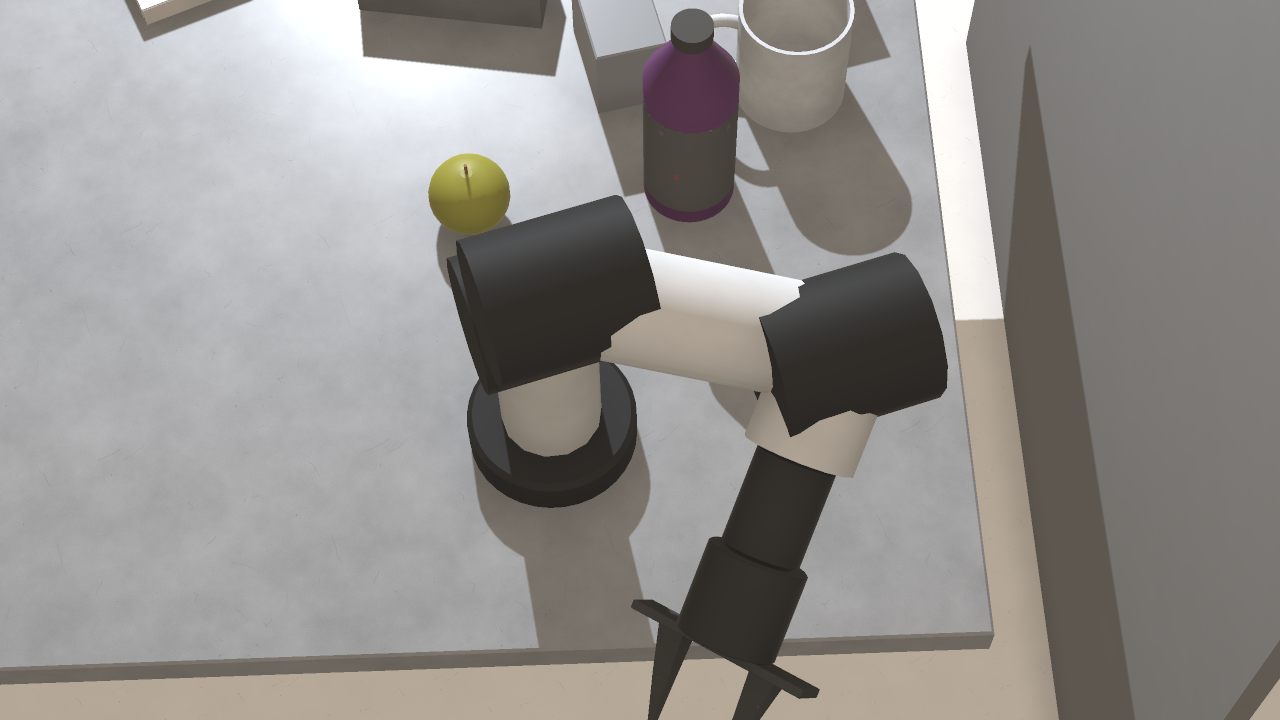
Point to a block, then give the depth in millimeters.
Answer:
(616, 47), 1601 millimeters

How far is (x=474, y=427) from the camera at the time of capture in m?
1.487

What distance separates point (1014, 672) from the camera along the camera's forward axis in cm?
222.9

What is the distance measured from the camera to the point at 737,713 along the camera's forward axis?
4.184ft

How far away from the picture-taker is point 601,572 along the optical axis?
1471mm

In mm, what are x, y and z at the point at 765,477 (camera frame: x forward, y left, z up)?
(1259, -75, -70)

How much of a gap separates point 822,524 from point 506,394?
24.6 centimetres

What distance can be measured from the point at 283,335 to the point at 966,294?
110.0 centimetres

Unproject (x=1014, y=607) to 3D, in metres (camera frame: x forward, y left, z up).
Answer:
(2.265, -0.402, -0.266)

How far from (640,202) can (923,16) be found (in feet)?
3.721

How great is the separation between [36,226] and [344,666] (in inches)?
17.12

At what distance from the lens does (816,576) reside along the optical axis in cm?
146.8

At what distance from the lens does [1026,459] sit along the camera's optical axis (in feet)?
7.647

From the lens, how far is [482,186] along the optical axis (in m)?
1.563

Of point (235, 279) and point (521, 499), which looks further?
point (235, 279)

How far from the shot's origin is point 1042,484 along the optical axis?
7.372 feet

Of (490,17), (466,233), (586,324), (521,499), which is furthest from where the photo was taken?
(490,17)
